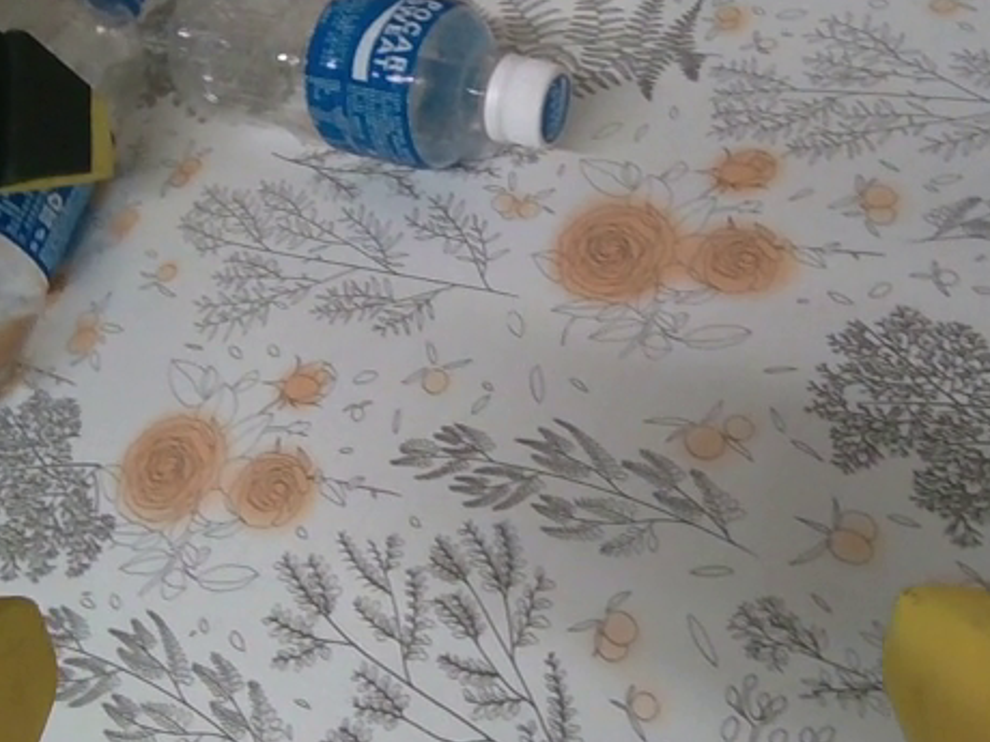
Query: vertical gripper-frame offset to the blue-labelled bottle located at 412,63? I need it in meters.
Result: Up: 0.027 metres
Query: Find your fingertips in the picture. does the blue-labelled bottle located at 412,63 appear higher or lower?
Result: Higher
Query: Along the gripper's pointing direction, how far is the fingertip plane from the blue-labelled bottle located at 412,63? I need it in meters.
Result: About 0.227 metres
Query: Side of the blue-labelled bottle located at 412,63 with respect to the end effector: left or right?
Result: Left
